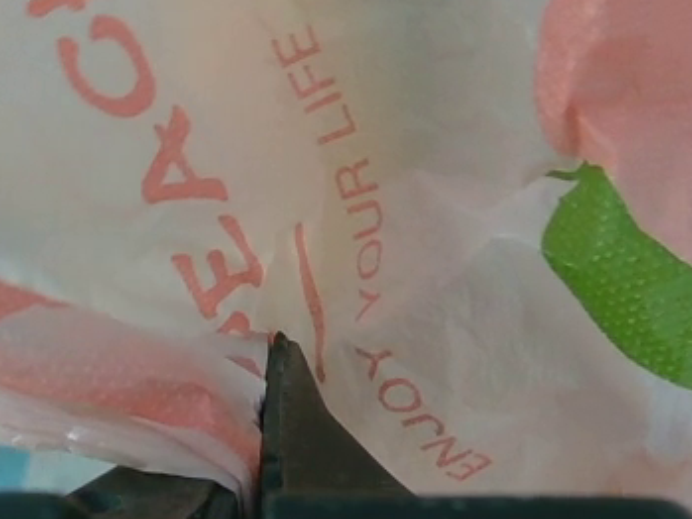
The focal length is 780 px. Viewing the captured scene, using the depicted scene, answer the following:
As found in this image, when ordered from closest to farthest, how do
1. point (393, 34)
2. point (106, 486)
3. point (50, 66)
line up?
point (106, 486), point (50, 66), point (393, 34)

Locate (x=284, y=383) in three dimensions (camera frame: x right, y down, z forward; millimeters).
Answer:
(-9, 19, 117)

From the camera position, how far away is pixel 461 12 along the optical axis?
16.4 centimetres

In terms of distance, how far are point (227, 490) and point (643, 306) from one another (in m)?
0.122

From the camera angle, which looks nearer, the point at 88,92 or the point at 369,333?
the point at 88,92

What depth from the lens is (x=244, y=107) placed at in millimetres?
152

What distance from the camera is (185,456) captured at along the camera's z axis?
0.286ft

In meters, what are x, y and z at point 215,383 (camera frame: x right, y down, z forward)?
(-0.019, 0.018, 0.114)

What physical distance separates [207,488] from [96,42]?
86 millimetres

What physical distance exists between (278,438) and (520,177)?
0.101 meters

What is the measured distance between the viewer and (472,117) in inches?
6.73

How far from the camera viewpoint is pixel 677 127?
16.7 centimetres

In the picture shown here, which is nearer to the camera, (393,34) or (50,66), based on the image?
(50,66)

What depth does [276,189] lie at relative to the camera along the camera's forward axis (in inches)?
6.20

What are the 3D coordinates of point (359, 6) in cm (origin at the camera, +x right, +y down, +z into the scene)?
(0.3, -5.3, 16.3)

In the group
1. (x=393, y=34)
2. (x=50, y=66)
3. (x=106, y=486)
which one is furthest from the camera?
(x=393, y=34)

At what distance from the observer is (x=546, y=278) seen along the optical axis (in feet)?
0.573

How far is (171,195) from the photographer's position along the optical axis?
0.142 metres

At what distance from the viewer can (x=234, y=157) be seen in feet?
0.493

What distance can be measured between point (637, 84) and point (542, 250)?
4.0cm

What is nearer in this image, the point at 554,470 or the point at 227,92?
the point at 227,92

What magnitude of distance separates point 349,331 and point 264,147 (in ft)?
0.145

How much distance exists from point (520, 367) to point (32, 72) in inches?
4.73
